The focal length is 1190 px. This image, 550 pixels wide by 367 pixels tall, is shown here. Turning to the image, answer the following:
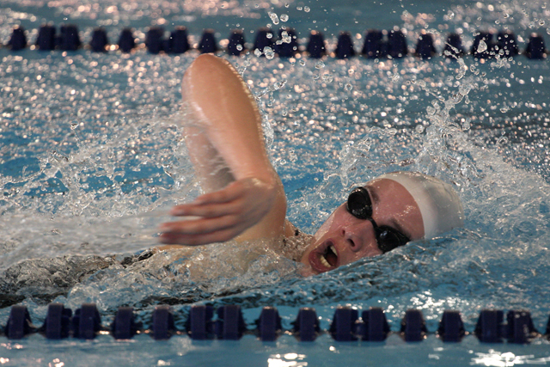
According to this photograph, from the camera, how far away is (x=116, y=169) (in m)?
5.98

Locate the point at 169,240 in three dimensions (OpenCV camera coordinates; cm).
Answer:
(-21, 11, 233)

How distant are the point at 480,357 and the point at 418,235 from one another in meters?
0.63

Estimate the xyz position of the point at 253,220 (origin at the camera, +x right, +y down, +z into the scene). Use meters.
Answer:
(-0.04, 0.08, 2.46)

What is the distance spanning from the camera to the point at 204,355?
2.95 metres

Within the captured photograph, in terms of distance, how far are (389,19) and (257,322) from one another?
857 centimetres

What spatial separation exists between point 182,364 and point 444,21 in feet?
29.0

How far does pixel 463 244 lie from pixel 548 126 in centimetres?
333

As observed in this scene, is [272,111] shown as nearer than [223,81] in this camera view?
No

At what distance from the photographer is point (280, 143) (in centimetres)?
656

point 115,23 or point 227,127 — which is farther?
point 115,23

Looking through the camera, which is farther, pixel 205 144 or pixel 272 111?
pixel 272 111

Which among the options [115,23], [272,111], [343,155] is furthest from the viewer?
[115,23]

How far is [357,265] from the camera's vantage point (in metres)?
3.52

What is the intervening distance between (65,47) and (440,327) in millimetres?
6958

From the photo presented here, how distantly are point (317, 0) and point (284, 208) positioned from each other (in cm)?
959

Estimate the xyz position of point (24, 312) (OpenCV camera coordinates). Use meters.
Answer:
(-0.65, 0.34, 3.12)

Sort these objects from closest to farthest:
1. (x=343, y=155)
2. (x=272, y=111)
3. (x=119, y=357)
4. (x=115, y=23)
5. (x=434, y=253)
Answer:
(x=119, y=357)
(x=434, y=253)
(x=343, y=155)
(x=272, y=111)
(x=115, y=23)

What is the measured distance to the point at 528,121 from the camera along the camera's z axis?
705 centimetres

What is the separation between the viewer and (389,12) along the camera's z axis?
1195cm

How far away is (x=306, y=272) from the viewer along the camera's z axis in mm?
3627

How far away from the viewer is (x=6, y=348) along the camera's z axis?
118 inches

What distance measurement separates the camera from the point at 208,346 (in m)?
3.05
